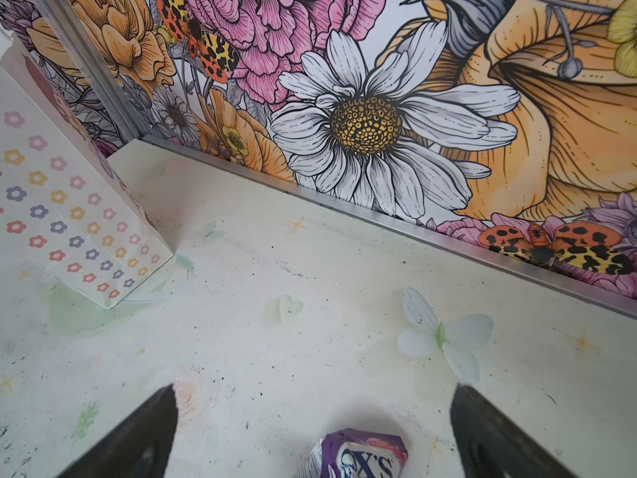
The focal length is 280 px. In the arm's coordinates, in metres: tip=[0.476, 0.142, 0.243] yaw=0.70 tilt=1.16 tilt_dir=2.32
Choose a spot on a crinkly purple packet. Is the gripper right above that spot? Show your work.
Crinkly purple packet: at (351, 454)
Where the gripper would land: (339, 452)
Gap right in the image ≈ 0.010 m
Gap up in the image ≈ -0.001 m
Image right, in the arm's axes = (cos(yaw), sin(yaw)) = (cos(0.70), sin(0.70)) = (0.765, 0.644)
Image up, in the arm's axes = (-sin(yaw), cos(yaw)) = (-0.644, 0.765)
Move = gap right * image right + gap up * image up = 0.010 * (0.765, 0.644) + (-0.001) * (-0.644, 0.765) = (0.008, 0.006) m
Goal = tip + move = (0.476, 0.142) + (0.008, 0.006) = (0.484, 0.148) m
Length of the move = sqrt(0.008^2 + 0.006^2) = 0.010 m
Lined up (within 0.02 m)? 0.010 < 0.02, so yes
